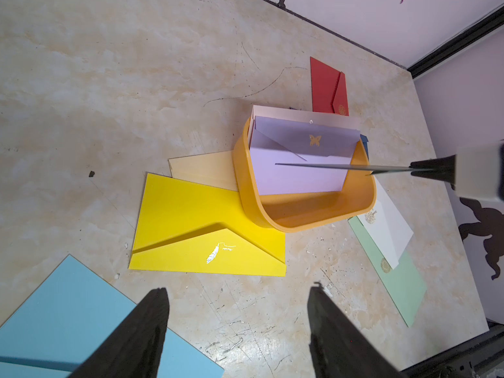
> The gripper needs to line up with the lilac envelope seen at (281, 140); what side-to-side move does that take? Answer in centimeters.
Looks like 6.9 cm right.
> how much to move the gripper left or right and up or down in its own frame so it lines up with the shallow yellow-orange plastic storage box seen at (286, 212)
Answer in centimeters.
It's 8.7 cm right and 12.2 cm down in the gripper's frame.
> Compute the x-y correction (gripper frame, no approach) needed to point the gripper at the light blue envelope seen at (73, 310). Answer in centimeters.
Aligning the claw with the light blue envelope seen at (73, 310) in the gripper's frame takes 16.2 cm left and 12.5 cm down.
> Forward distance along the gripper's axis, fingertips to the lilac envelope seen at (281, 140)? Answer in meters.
Something like 0.240 m.
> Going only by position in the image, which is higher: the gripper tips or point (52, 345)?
The gripper tips are higher in the image.
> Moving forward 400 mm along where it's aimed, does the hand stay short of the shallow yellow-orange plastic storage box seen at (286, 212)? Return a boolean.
false
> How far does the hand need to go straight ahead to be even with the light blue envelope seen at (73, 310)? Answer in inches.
Roughly 3.1 in.
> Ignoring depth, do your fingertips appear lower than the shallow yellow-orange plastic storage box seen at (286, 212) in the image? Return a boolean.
True.
